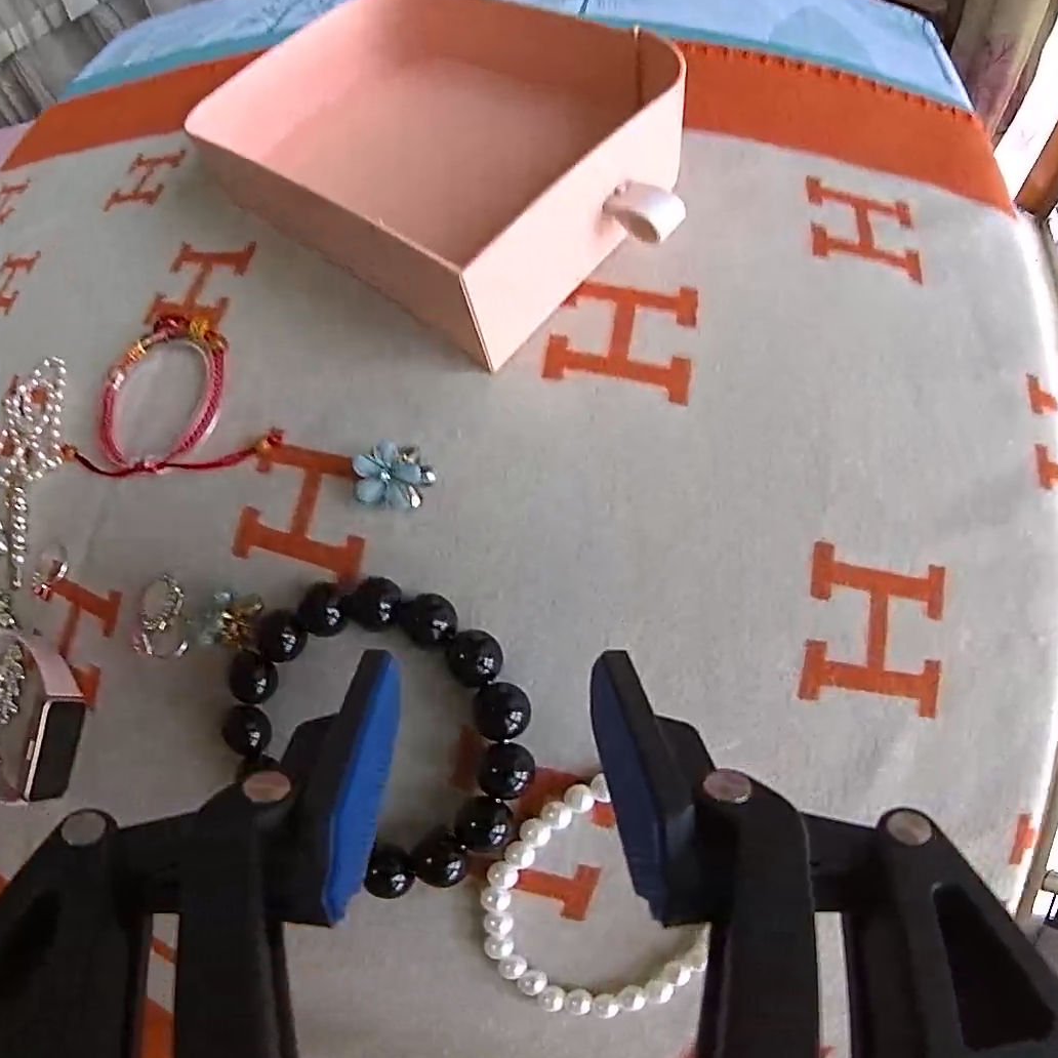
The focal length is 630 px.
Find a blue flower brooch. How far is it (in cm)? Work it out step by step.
Position in the image: (391, 476)
Edges: (353, 470), (435, 481)
Size in pixels = √((435 - 353)² + (481 - 470)²) = 83 px
Actual size ≈ 2.4 cm
Distance from the camera = focal length × actual size / size in pixels = 630 × 2.4 / 83 = 18.2 cm
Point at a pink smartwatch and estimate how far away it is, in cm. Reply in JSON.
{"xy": [16, 717], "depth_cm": 18.3}
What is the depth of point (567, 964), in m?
0.135
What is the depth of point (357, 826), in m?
0.079
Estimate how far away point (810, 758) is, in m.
0.142
